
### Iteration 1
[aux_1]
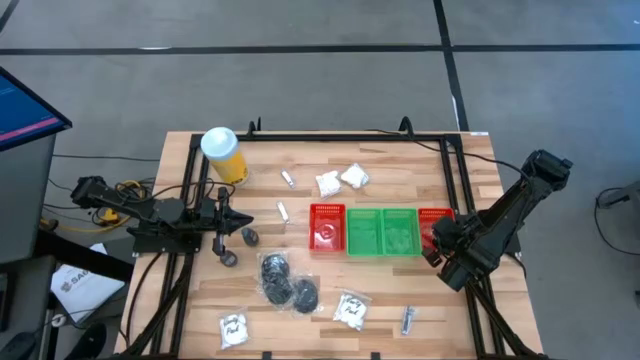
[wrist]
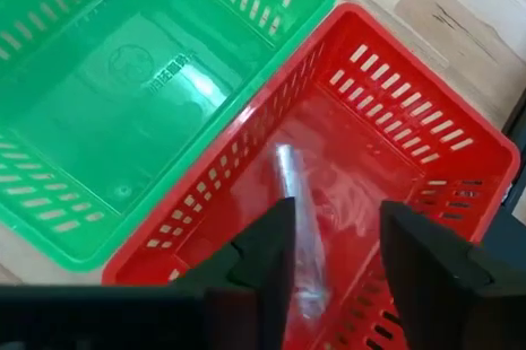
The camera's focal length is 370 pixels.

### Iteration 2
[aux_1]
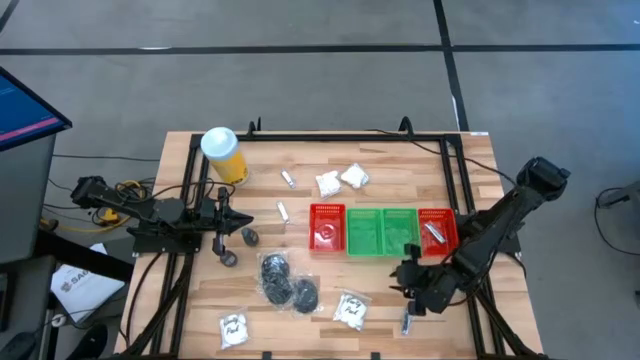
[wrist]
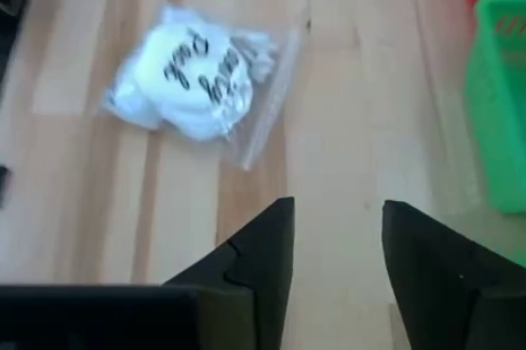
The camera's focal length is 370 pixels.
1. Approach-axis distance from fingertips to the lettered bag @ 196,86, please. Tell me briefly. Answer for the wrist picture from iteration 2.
Close to 107 mm.
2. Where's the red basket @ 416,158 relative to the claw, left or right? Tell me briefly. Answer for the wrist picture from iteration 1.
Should be right.
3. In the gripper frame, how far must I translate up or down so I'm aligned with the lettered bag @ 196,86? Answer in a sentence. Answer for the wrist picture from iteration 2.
Moving 17 mm up aligns it.
